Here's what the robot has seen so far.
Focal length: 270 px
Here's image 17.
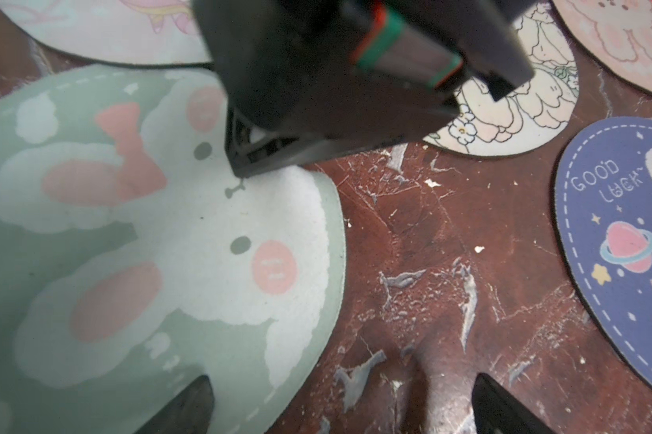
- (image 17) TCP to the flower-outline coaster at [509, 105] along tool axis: 12.3cm.
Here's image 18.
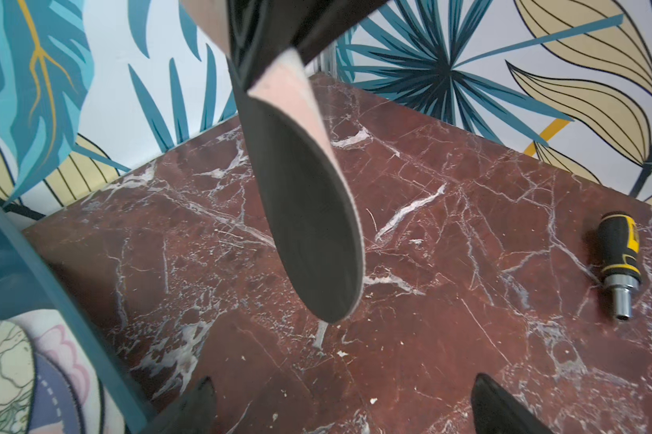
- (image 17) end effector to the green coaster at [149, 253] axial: 3.2cm.
